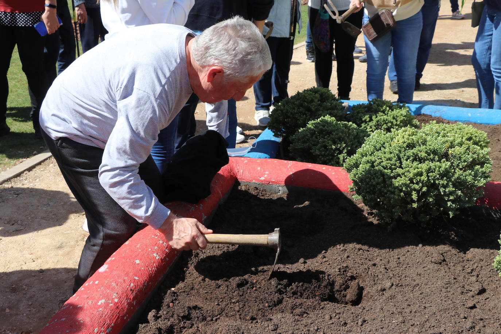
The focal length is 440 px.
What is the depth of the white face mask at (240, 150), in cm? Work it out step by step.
Opposite edges: (227, 154), (256, 139)
Physical size ≈ 28.7 cm
Size in the image = √((256 - 227)² + (154 - 139)²) = 33 px
Depth = focal length × physical size / size in the image = 440 × 28.7 / 33 = 382.7 cm
